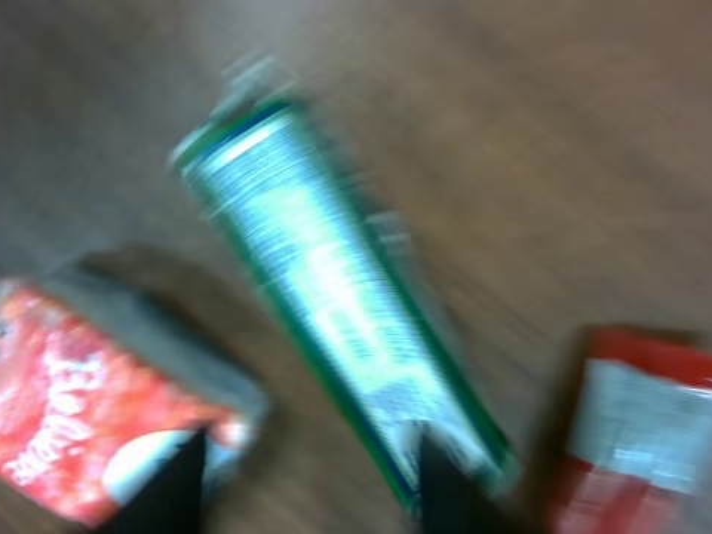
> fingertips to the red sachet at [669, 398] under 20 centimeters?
yes
